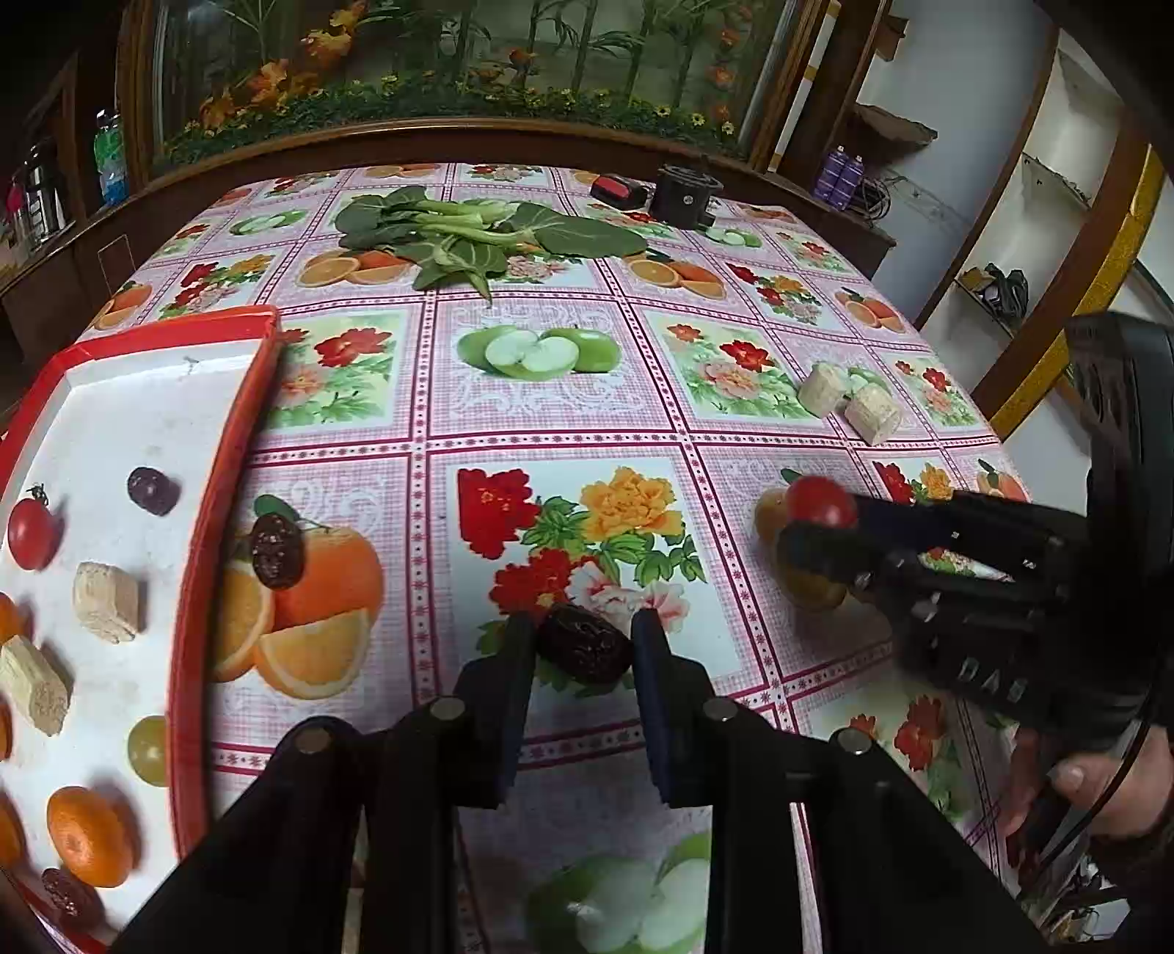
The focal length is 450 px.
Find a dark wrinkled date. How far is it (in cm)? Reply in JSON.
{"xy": [585, 652], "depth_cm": 11.0}
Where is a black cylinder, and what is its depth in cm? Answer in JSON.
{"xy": [687, 195], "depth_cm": 37.2}
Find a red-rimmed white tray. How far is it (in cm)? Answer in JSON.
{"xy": [221, 470], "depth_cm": 12.2}
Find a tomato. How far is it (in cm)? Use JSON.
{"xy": [822, 501], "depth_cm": 15.1}
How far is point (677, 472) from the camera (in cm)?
19.7
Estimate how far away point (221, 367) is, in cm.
17.8
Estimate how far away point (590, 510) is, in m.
0.177
